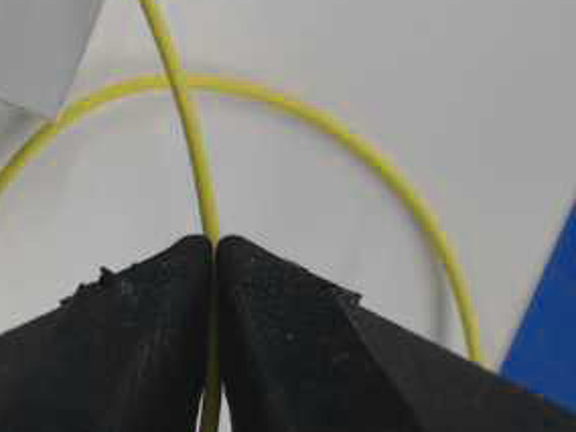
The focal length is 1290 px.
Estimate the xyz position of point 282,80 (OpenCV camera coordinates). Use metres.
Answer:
(-0.001, -0.022, 0.211)

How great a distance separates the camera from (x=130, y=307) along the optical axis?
0.389ft

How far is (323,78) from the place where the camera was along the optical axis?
0.212 metres

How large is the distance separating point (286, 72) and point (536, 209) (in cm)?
5.0

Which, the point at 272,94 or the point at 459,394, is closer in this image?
the point at 459,394

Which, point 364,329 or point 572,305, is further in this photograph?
point 572,305

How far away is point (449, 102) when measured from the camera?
0.714 ft

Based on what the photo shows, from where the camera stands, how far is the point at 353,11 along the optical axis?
21.1 cm

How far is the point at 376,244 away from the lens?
22.1 cm

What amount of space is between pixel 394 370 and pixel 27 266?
0.392ft

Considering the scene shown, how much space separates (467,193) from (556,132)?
0.018 metres

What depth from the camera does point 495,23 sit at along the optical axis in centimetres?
21.6

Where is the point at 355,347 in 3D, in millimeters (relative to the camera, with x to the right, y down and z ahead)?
(6, 11, 107)

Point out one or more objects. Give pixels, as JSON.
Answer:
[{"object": "solder", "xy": [161, 29]}]

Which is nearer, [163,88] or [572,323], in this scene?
[163,88]

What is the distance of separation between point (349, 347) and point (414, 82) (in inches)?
4.49

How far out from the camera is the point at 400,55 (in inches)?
8.43

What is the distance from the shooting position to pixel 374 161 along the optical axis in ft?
0.707
